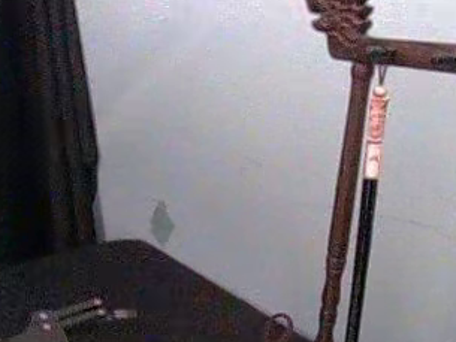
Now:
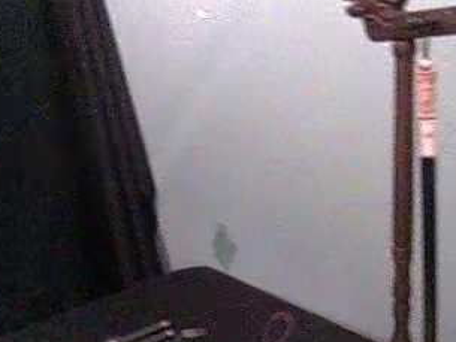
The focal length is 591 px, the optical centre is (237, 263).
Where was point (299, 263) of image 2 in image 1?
[234, 251]
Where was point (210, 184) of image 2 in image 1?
[154, 161]
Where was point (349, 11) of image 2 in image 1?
[314, 24]
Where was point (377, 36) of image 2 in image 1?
[338, 54]
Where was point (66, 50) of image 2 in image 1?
[21, 1]
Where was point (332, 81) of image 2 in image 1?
[288, 80]
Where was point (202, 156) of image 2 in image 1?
[150, 132]
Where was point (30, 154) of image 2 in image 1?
out of view
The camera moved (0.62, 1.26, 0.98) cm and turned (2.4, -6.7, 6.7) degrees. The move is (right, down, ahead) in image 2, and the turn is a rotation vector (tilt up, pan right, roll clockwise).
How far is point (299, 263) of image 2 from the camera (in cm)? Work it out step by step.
Same point in image 1: (234, 251)
Lens distortion: small
Corrected for the turn = (234, 251) rotated by (-2.4, 6.7, -6.7) degrees = (303, 272)
Parallax in y = 272 - 263 = 9 px, too small to triangulate
Depth ≈ 74.7 cm
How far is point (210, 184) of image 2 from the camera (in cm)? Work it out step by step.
Same point in image 1: (154, 161)
Lens distortion: small
Corrected for the turn = (154, 161) rotated by (-2.4, 6.7, -6.7) degrees = (214, 193)
Parallax in y = 193 - 184 = 9 px, too small to triangulate
Depth ≈ 85.3 cm
